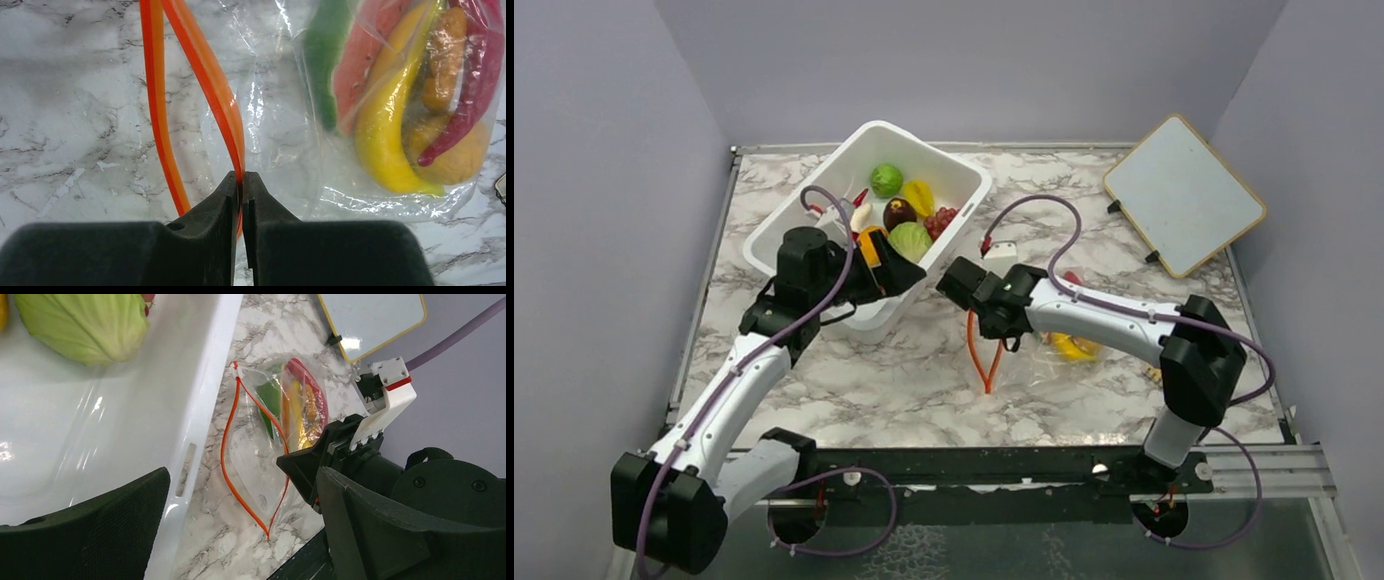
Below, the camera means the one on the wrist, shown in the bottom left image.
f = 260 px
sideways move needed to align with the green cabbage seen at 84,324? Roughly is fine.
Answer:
Left by 13 centimetres
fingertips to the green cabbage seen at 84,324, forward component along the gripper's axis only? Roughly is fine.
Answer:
About 12 centimetres
